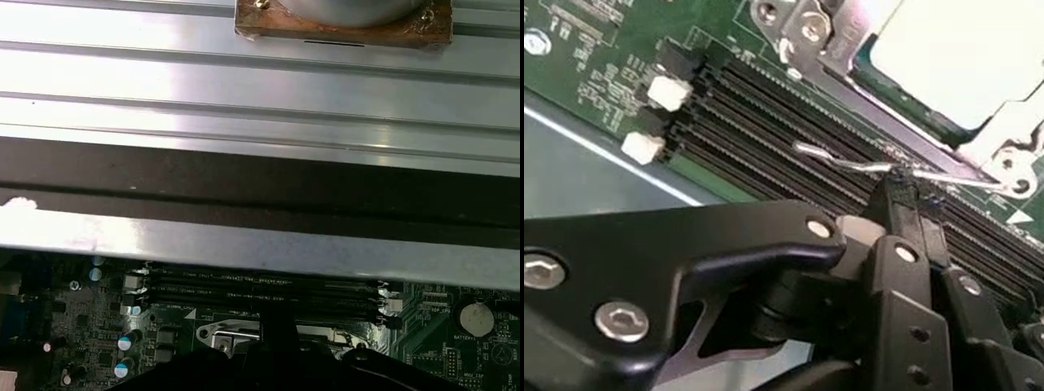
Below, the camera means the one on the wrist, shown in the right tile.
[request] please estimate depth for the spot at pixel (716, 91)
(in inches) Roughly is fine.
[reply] 7 in
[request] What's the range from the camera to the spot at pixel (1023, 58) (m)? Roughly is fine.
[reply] 0.15 m
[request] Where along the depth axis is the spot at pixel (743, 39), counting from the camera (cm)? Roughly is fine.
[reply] 17 cm
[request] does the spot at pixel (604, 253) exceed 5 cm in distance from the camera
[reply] yep
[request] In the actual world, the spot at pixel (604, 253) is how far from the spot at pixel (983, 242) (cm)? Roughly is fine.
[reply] 14 cm
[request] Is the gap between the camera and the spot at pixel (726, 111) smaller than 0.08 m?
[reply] nope
